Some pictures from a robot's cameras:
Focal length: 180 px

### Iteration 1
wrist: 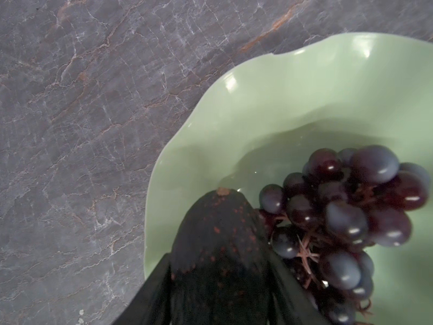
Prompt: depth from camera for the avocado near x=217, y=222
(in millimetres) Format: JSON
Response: {"result_mm": 74}

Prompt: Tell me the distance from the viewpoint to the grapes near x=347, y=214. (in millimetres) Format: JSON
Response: {"result_mm": 89}

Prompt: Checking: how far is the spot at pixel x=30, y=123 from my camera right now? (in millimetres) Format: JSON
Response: {"result_mm": 234}


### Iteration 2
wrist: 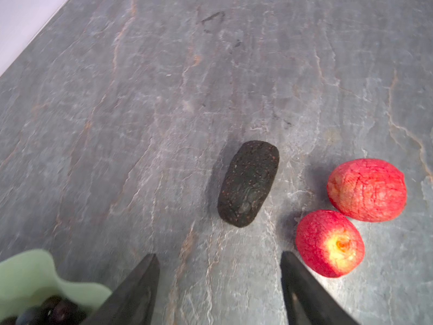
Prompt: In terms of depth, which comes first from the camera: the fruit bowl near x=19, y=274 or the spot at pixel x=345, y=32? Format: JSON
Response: {"result": "fruit bowl near x=19, y=274"}

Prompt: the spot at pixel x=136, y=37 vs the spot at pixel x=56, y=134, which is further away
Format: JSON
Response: {"result": "spot at pixel x=136, y=37"}

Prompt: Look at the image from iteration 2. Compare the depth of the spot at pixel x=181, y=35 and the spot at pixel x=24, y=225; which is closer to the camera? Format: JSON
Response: {"result": "spot at pixel x=24, y=225"}

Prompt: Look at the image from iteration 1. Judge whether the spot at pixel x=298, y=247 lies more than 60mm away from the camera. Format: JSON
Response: {"result": true}

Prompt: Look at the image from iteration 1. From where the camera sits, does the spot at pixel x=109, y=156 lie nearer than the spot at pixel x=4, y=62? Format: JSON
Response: {"result": true}

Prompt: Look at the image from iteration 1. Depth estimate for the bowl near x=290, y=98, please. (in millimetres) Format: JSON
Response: {"result_mm": 118}

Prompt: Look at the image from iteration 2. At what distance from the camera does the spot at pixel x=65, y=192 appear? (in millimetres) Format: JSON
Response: {"result_mm": 233}

